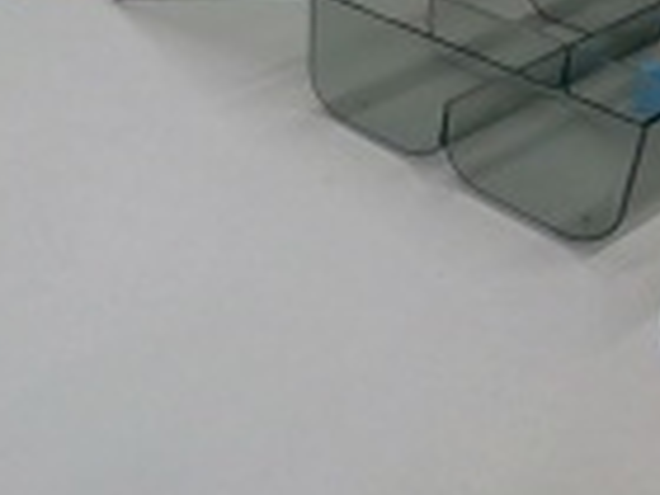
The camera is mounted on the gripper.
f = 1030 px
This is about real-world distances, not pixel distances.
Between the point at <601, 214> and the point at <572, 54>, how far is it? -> 0.086 m
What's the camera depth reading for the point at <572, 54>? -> 0.367 m
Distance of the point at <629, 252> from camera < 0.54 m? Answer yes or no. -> Yes
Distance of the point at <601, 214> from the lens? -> 0.303 m
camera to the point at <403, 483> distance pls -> 0.237 m
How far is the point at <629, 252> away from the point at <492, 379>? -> 0.072 m
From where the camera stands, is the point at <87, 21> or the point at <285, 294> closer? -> The point at <285, 294>
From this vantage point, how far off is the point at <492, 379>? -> 0.266 m
